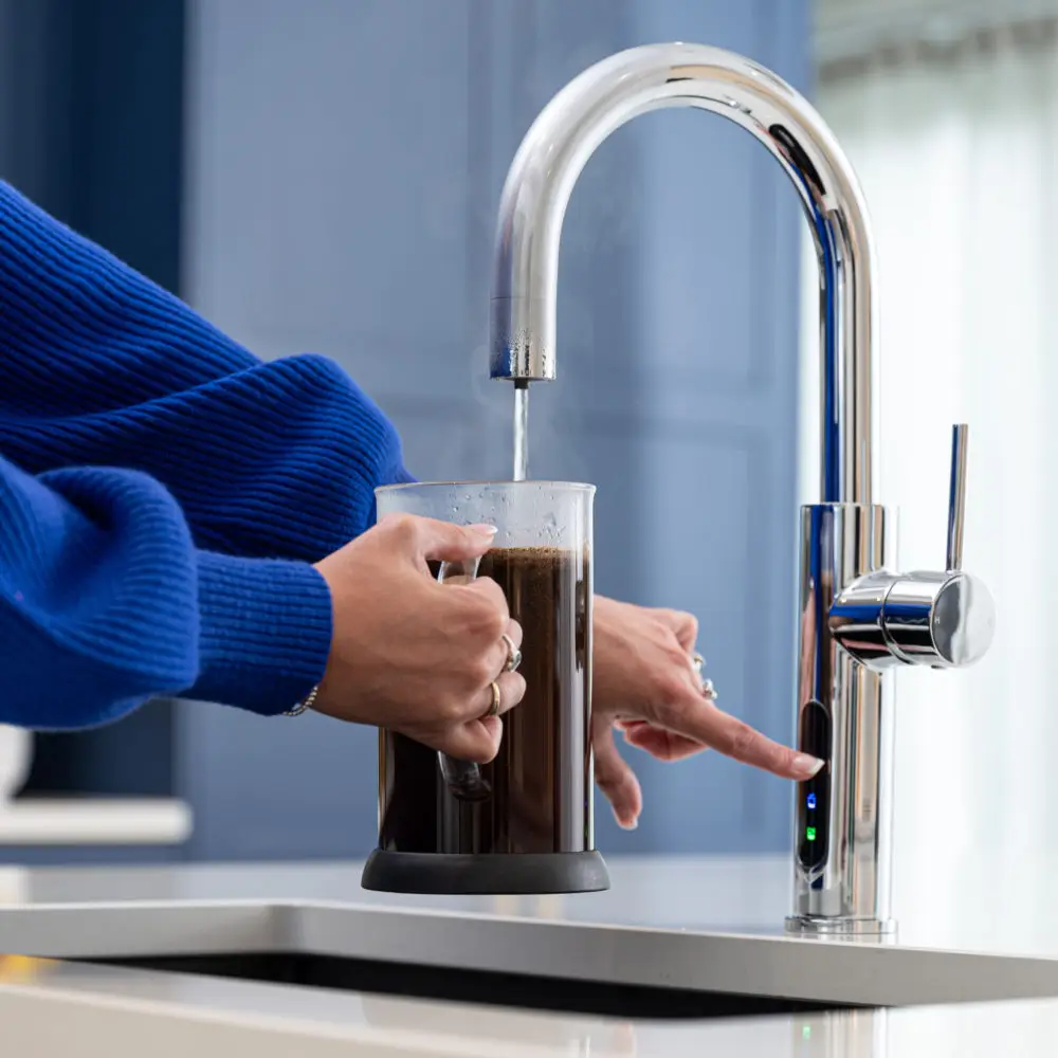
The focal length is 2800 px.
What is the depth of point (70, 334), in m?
1.547
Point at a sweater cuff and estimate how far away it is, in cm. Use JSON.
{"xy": [260, 632], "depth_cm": 122.2}
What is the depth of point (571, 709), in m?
1.254
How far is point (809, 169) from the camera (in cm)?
134.5
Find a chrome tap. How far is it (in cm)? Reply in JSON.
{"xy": [845, 513], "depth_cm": 131.6}
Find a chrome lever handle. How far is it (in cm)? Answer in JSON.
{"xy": [920, 601], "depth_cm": 126.1}
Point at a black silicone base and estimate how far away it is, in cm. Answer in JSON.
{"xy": [485, 872], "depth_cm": 121.2}
